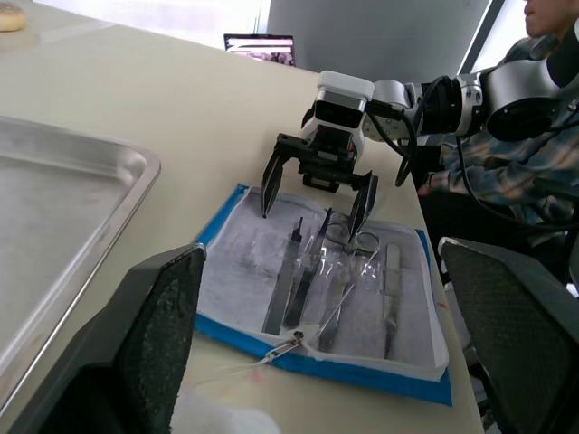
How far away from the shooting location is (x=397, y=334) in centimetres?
24.4

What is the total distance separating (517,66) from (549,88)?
43 mm

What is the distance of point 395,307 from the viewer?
0.26 meters

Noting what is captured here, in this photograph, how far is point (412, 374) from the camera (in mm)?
215

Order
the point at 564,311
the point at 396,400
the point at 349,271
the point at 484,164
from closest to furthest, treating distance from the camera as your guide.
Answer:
the point at 564,311 < the point at 396,400 < the point at 349,271 < the point at 484,164

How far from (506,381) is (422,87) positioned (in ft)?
1.29

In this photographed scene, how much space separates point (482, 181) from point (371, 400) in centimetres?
87.6

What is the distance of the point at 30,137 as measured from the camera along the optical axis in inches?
12.78

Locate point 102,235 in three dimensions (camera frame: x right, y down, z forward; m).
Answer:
(-0.140, 0.016, 0.260)

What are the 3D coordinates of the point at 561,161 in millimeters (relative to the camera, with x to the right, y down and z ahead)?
(598, -117, 778)

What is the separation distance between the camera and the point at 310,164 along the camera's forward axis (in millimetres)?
347

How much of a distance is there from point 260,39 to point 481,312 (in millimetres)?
1257

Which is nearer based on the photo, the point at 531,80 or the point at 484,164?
the point at 531,80

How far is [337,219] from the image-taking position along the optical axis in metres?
0.34

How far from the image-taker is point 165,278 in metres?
0.07

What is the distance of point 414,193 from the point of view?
41.6cm

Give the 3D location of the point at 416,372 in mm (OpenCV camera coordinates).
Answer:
(77, 97, 217)

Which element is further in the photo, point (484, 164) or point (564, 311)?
point (484, 164)

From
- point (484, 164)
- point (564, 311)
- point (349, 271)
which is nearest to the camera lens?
point (564, 311)

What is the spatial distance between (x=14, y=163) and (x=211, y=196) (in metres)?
0.19

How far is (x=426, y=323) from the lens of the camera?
256mm

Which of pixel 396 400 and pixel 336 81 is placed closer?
pixel 396 400

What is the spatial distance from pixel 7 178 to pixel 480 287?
1.232ft
